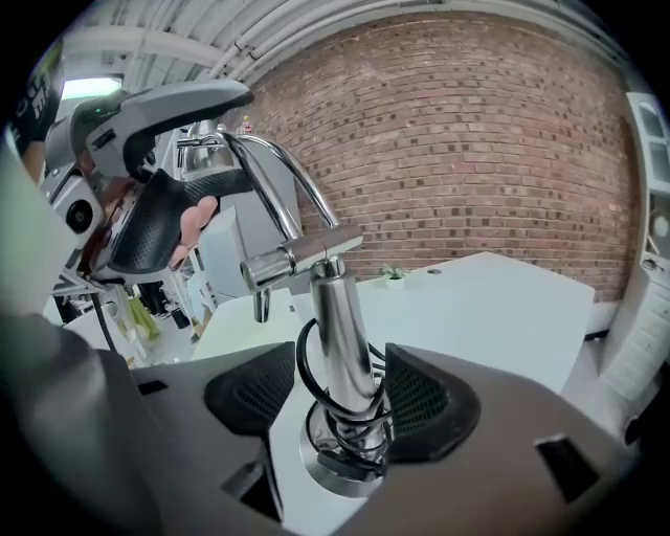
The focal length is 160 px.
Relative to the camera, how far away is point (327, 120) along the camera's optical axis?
2.728ft

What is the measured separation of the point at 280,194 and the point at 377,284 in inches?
31.32

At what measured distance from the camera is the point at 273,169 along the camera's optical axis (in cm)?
84.0

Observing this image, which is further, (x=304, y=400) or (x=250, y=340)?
(x=250, y=340)

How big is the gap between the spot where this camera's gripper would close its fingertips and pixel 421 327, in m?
0.31

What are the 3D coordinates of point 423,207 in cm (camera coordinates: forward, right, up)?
(79.8, 49.5, 32.8)

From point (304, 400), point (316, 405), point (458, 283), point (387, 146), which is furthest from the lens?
point (387, 146)

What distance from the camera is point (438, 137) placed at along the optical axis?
625 mm

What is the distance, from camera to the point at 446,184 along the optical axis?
2.295ft

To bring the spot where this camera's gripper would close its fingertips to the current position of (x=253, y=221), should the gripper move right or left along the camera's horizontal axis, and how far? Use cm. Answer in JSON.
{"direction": "left", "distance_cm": 41.6}

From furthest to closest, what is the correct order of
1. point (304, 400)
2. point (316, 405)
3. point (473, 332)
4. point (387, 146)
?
point (387, 146)
point (473, 332)
point (304, 400)
point (316, 405)

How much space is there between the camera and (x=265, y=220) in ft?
2.68

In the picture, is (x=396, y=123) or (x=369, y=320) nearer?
(x=369, y=320)

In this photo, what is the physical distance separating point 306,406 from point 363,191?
1.01 m

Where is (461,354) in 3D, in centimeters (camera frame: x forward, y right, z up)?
(22.7, 23.5, -16.6)

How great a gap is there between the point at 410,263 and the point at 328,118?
109.5 centimetres

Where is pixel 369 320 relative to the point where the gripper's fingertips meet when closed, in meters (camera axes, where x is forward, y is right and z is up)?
(0.276, 0.091, -0.086)

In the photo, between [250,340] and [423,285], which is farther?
[423,285]

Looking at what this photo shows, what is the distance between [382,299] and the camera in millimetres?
464

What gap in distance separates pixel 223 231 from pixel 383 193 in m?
0.89

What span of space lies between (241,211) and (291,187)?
451 mm

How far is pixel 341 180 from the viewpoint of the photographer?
0.94 metres

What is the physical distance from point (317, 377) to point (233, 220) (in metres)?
0.72

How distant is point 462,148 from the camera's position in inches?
23.18

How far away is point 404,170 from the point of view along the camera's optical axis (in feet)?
2.52

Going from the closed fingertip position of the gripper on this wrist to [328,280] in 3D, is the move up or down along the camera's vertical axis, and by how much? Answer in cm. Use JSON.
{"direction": "up", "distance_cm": 4.5}

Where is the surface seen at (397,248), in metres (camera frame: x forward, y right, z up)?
(0.942, 0.382, 0.107)
